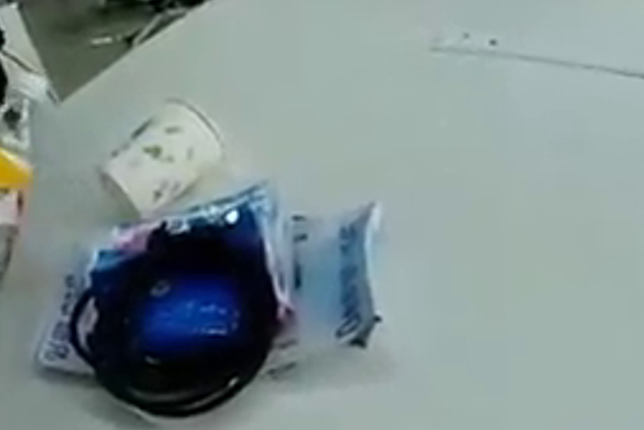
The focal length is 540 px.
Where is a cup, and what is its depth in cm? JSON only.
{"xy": [174, 148], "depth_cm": 37.0}
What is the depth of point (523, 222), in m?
0.30
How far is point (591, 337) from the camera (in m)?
0.24
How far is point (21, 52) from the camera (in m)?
1.79
